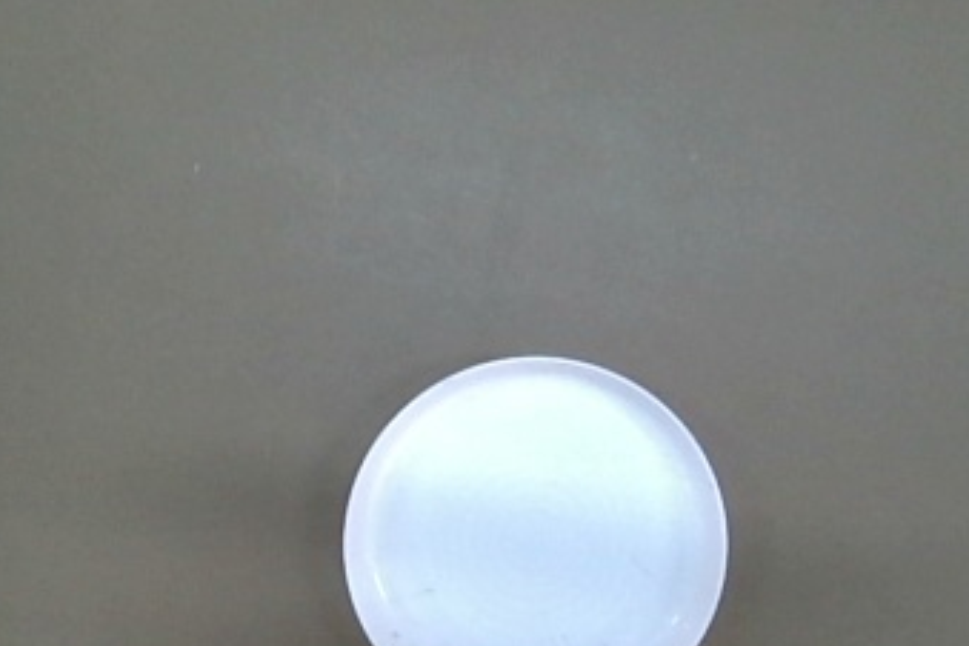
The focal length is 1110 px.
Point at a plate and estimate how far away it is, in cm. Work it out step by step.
Pixel: (535, 538)
Opposite edges: (344, 545), (727, 545)
Apparent span = 727 − 344 = 383 px
Real span ≈ 18.4 cm
Distance from the camera = focal length × real span / apparent span = 1110 × 18.4 / 383 = 53.3 cm
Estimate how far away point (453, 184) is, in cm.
53.4
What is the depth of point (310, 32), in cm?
53.0
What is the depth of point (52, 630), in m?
0.570
